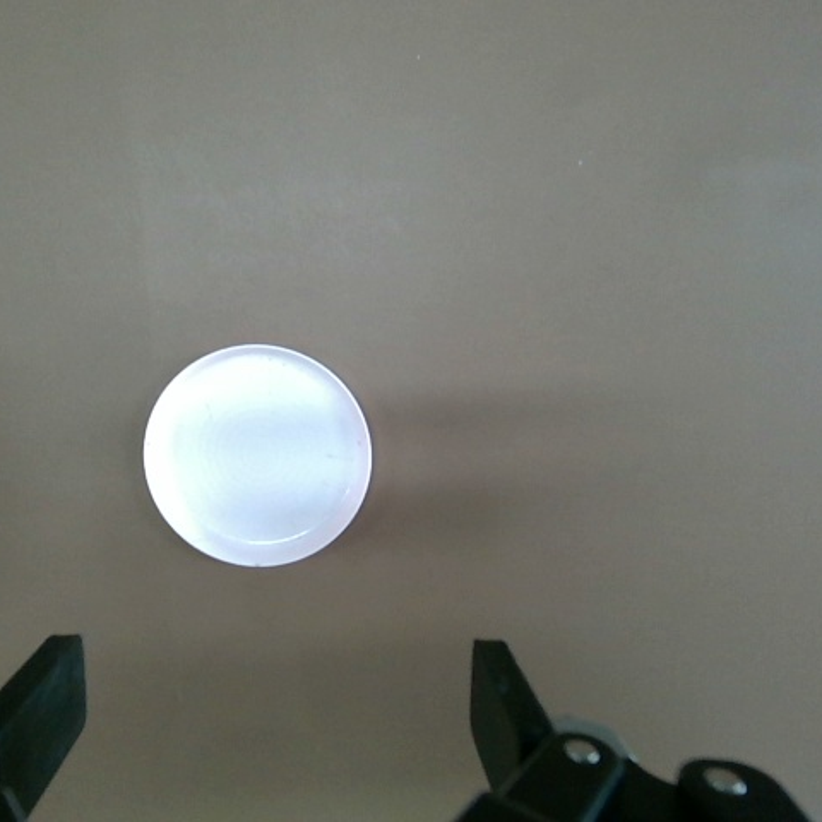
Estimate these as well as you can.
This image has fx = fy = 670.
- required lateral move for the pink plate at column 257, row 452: Left
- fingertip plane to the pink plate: 15.4 inches
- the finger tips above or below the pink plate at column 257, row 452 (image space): Below
